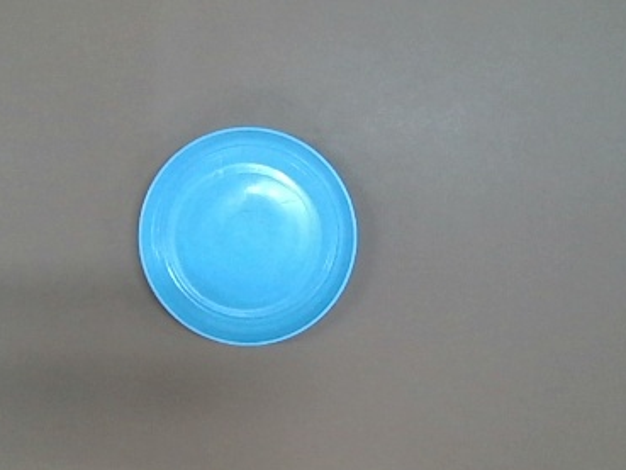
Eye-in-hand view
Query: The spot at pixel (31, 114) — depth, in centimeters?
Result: 59.7 cm
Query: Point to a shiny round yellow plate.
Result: shiny round yellow plate not found
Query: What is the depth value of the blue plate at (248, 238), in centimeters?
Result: 61.1 cm
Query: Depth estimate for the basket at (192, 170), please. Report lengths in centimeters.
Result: no basket visible
